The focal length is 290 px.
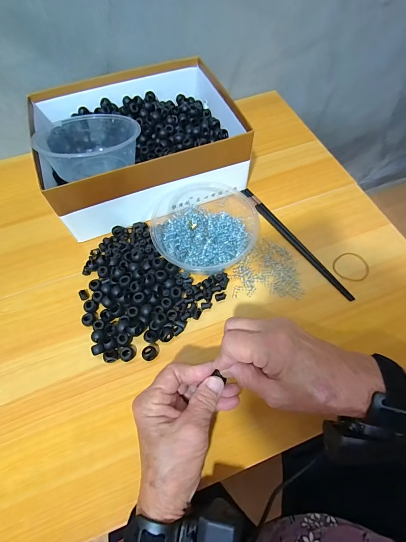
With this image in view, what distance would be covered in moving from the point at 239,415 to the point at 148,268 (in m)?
0.219

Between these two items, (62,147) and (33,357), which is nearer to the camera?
(33,357)

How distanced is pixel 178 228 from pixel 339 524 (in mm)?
417

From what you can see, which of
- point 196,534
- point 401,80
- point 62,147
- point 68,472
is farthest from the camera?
point 401,80

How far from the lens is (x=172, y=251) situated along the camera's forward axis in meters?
0.391

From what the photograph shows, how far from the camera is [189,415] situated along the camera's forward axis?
0.262 meters

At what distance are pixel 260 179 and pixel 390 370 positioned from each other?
359 mm

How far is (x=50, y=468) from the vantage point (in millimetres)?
305

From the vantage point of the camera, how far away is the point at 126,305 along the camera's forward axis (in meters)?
0.380

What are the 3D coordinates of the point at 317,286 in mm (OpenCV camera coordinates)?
(159, 21, 399)

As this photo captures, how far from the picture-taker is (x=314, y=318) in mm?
374

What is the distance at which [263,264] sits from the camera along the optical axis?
415 millimetres

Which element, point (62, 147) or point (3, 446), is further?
point (62, 147)

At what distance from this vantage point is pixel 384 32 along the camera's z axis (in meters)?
0.613

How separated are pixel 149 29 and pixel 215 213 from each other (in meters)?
0.317

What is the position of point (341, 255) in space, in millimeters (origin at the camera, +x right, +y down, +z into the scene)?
(203, -23, 421)

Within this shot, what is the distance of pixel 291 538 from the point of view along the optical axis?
1.082 feet

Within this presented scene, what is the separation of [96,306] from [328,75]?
0.710 m

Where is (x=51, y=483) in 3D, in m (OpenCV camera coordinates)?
(-0.158, 0.222, 0.300)

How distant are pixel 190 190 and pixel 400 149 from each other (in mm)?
951

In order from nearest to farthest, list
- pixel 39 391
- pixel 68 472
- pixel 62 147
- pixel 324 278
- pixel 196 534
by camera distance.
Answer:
1. pixel 196 534
2. pixel 68 472
3. pixel 39 391
4. pixel 324 278
5. pixel 62 147

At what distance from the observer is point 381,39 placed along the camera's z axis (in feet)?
2.048

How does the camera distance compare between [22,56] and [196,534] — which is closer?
[196,534]
